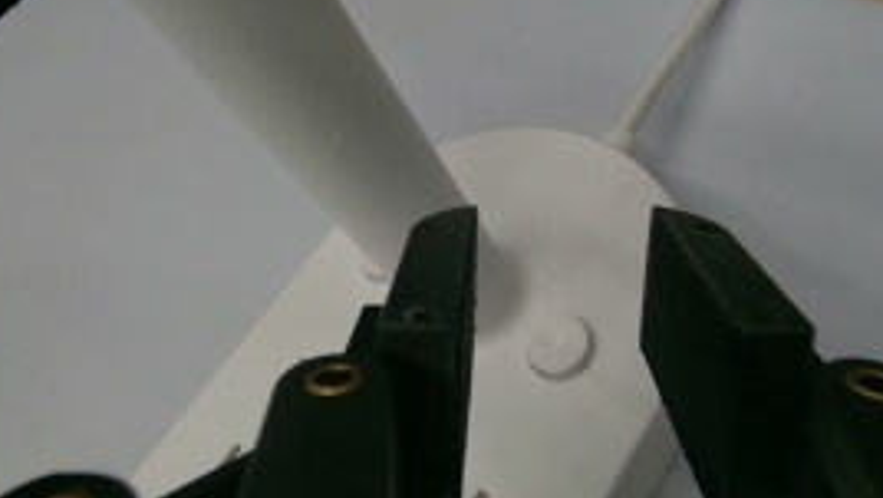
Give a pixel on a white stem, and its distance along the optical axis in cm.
<238, 14>, 8.6 cm

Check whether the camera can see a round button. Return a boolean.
True

